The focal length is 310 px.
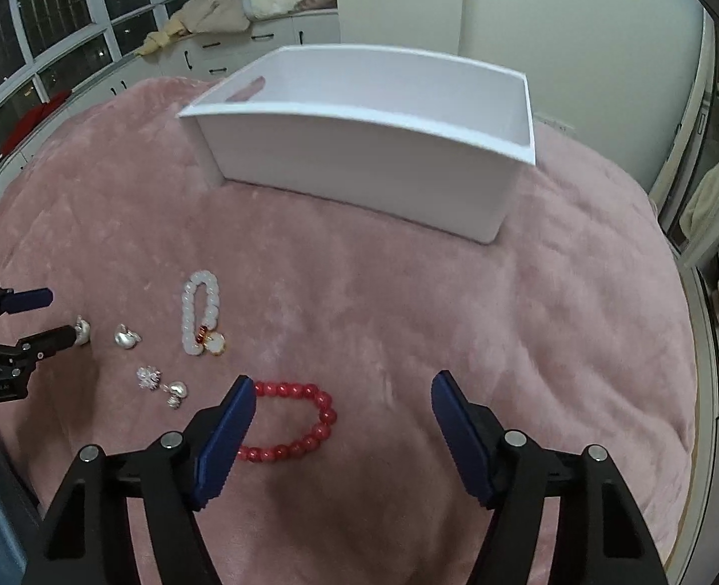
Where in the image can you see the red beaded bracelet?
[303, 423]

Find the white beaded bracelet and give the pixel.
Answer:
[202,314]

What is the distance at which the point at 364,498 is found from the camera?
143 millimetres

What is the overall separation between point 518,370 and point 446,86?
27.9 centimetres

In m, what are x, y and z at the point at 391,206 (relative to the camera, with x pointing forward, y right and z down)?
(0.241, 0.026, -0.069)

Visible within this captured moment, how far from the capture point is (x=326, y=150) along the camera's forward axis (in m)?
0.212

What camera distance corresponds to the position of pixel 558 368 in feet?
0.574

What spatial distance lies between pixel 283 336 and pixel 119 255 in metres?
0.221

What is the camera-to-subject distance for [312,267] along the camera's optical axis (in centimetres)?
22.5

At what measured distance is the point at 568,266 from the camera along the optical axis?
0.217 meters

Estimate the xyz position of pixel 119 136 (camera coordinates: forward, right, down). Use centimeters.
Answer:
(40.1, -45.9, -30.7)

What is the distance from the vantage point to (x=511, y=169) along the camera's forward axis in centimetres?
16.1

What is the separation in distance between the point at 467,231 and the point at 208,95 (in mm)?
273

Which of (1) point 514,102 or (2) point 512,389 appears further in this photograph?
(1) point 514,102

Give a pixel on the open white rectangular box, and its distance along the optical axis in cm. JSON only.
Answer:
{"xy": [360, 163], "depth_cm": 21.2}

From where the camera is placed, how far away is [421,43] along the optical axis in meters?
0.695

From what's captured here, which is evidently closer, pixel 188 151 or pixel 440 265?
pixel 440 265

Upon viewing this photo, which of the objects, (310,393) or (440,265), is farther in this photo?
(440,265)

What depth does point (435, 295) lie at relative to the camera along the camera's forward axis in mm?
210

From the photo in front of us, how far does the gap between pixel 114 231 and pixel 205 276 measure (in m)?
0.171
